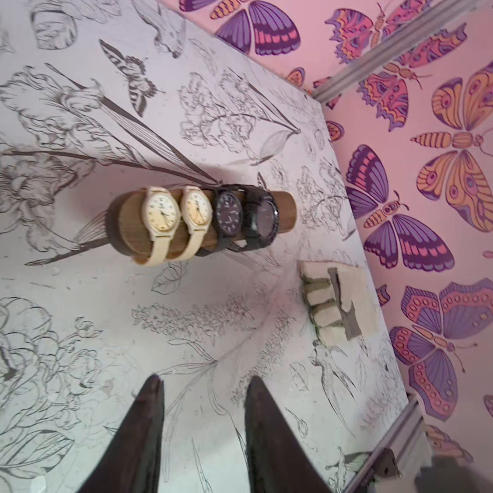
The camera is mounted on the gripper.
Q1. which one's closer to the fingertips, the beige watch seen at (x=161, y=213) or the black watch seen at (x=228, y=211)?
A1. the beige watch

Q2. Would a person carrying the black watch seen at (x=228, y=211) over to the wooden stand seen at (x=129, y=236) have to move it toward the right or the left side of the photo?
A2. left

